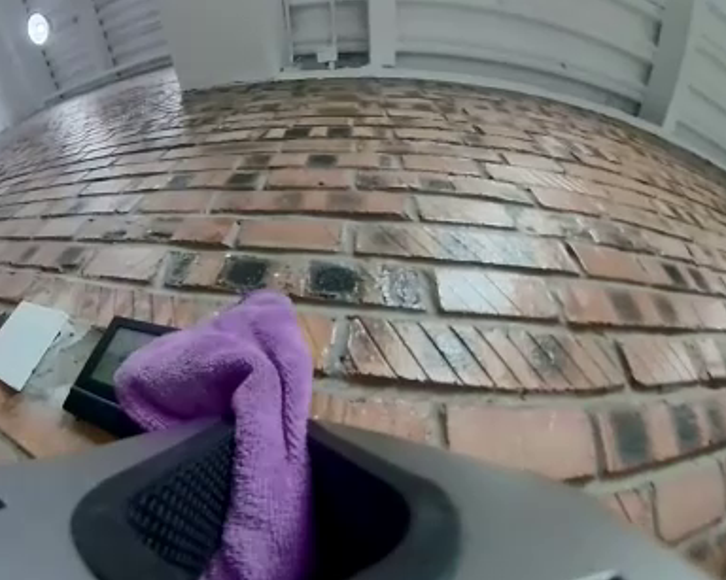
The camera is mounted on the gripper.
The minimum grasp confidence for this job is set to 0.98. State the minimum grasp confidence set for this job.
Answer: 0.98
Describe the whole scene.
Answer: A purple cloth is bunched up in front of a brick wall, next to a grey surface with a dark recess. A black-framed device and a white rectangular item are off to the left. White panelling and a bright light are visible at the top.
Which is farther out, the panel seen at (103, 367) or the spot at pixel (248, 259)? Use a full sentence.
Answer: Of the panel seen at (103, 367) and the spot at pixel (248, 259), the more distant from the viewpoint is the spot at pixel (248, 259).
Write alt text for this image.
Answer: Wide-angle view of a crumpled purple cloth in front of a reddish-brown brick wall, with white panelling above.
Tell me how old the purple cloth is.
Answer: I can't tell the cloth's age from this photo.
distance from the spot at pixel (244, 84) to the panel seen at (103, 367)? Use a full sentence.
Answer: The 3D distance between the spot at pixel (244, 84) and the panel seen at (103, 367) comes to 1028 millimeters.
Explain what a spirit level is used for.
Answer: A spirit level is used to check whether a surface is perfectly horizontal or vertical.
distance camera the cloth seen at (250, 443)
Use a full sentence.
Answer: The distance between the lens and the cloth seen at (250, 443) is 86 millimeters.
